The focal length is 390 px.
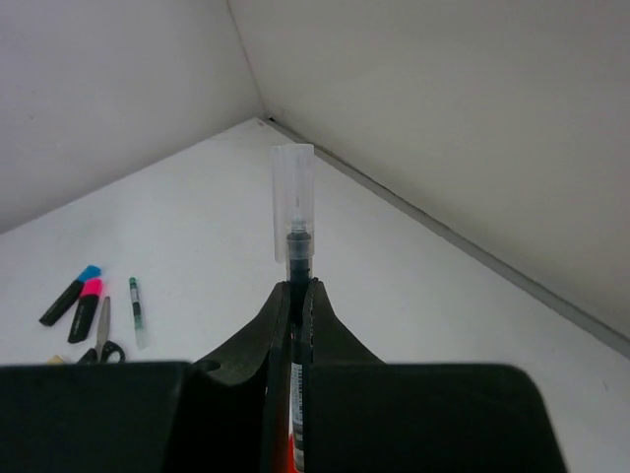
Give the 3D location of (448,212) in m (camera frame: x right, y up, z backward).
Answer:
(0.171, 0.035, -0.505)

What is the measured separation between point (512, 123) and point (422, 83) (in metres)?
0.118

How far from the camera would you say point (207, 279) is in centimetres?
53.8

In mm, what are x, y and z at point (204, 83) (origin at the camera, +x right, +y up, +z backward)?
(-258, 357, -888)

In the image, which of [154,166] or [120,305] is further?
[154,166]

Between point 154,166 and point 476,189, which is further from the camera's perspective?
point 154,166

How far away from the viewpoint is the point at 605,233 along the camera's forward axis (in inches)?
12.74

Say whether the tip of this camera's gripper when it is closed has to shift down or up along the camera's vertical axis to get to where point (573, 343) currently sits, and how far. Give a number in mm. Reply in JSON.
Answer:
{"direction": "down", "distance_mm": 77}

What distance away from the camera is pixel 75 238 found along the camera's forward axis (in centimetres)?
70.7

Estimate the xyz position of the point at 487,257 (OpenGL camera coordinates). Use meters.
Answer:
(0.206, -0.022, -0.467)

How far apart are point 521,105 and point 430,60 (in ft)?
0.367

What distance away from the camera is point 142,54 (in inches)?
31.57

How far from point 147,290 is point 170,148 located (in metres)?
0.475

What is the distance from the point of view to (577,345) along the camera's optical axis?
1.163 feet

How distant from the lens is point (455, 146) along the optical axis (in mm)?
432

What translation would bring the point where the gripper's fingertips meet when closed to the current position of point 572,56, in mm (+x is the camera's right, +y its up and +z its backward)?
(189, 151, -128)

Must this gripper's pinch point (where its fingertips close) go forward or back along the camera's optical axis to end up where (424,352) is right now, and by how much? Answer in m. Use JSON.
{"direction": "forward", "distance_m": 0.235}

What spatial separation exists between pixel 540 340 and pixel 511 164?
0.171 m

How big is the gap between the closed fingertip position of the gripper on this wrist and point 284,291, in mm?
22

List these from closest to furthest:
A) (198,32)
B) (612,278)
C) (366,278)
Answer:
1. (612,278)
2. (366,278)
3. (198,32)

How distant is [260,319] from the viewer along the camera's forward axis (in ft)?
0.337

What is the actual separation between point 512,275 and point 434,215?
0.450 ft

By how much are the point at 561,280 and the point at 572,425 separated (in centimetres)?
14.6

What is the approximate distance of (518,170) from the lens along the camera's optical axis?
0.372 m

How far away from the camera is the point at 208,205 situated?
686mm

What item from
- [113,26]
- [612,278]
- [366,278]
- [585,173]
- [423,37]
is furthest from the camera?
[113,26]

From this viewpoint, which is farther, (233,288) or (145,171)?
(145,171)
